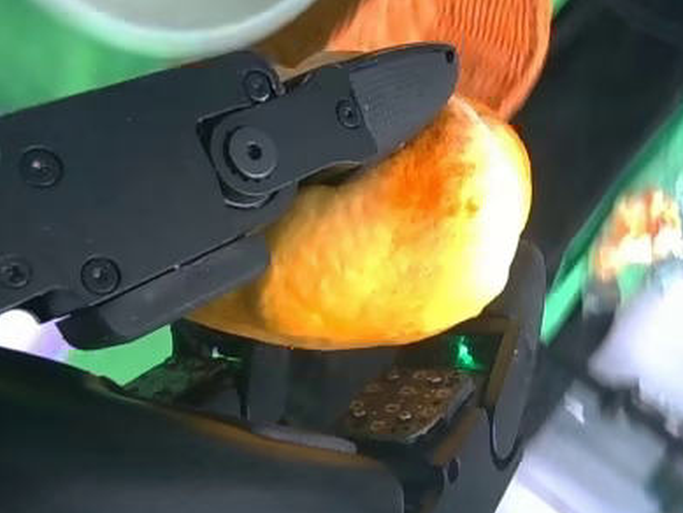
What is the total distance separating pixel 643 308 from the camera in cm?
188.0

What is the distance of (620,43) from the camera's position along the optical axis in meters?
0.97

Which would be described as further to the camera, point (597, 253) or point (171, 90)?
point (597, 253)

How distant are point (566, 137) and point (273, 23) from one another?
0.74 meters

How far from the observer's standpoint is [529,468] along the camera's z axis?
5.904 feet

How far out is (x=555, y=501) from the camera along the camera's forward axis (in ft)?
5.74

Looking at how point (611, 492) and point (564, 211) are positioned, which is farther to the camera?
point (611, 492)

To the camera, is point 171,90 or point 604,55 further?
point 604,55

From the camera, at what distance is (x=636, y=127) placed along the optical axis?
92.2 cm

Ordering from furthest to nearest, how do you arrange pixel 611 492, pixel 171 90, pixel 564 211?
pixel 611 492
pixel 564 211
pixel 171 90

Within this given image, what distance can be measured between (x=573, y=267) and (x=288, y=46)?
2.339 ft

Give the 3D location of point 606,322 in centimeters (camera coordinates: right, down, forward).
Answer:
(50.1, 12.4, 124.6)

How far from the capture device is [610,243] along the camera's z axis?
0.98 m

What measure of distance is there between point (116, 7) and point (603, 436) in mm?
1561

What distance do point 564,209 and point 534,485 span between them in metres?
1.13

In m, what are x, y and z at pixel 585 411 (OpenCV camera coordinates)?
(0.584, 0.372, 1.565)

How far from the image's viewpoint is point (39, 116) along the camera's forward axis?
0.09m

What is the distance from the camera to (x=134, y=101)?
10.0 cm

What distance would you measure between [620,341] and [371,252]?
1.91 m

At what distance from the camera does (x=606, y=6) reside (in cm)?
99.0

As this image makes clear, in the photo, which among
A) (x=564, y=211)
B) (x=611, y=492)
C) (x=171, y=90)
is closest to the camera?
(x=171, y=90)

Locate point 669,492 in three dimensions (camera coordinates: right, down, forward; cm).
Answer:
(66.1, 47.5, 128.1)

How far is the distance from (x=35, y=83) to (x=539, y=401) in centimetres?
108.9
